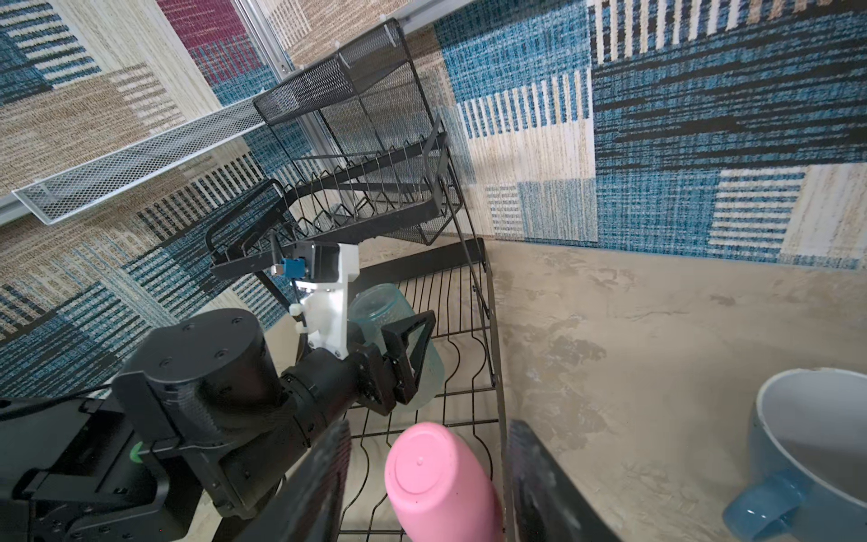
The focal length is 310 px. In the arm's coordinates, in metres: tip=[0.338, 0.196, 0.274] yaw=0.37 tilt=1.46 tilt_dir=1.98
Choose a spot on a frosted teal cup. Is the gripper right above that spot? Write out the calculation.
Frosted teal cup: pixel (375, 304)
Spot straight below the gripper: below the picture
Offset right in the picture ≈ -0.092 m
Offset up in the picture ≈ 0.194 m
Picture right, in the arm's axes = (cos(yaw), sin(yaw)) = (cos(0.37), sin(0.37)) = (0.932, 0.362)
Picture up, in the arm's axes = (-sin(yaw), cos(yaw)) = (-0.362, 0.932)
Move = offset right × picture right + offset up × picture up = -0.092 × (0.932, 0.362) + 0.194 × (-0.362, 0.932) = (-0.156, 0.148) m
Goal = tip + move = (0.338, 0.196) + (-0.156, 0.148) = (0.182, 0.344) m
Length of the move = √((-0.156)² + 0.148²) = 0.215 m
Lined up (within 0.02 m)? 0.215 ≥ 0.02, so no
